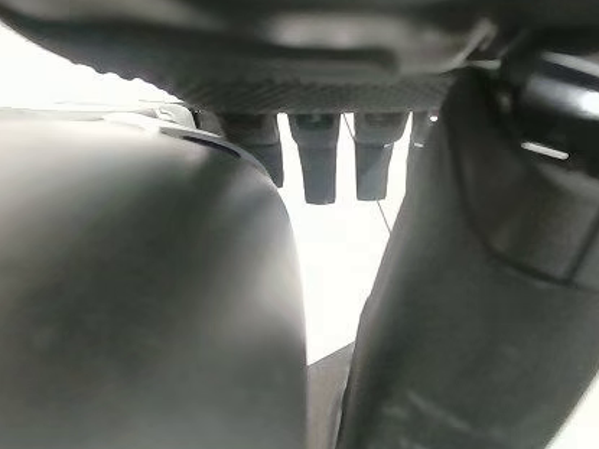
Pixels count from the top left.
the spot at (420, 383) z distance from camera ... 5.8 centimeters.
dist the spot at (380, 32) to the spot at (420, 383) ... 4.5 centimeters.
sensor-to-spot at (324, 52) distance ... 5.1 centimeters.
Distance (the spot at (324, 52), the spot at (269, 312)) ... 4.1 centimeters.
